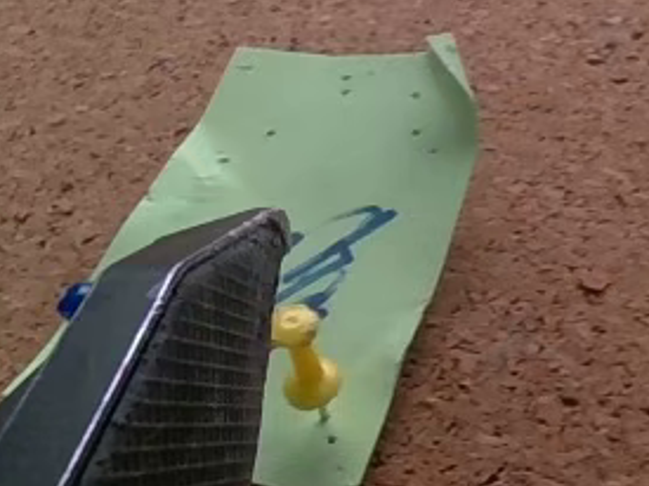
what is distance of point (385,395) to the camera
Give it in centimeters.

About 12.4 cm

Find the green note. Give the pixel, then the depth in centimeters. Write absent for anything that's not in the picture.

(303,272), 14.1 cm

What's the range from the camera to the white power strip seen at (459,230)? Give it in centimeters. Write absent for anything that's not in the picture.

absent

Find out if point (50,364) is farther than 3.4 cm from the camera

Yes

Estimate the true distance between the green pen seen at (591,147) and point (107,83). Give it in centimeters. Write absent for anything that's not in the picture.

absent

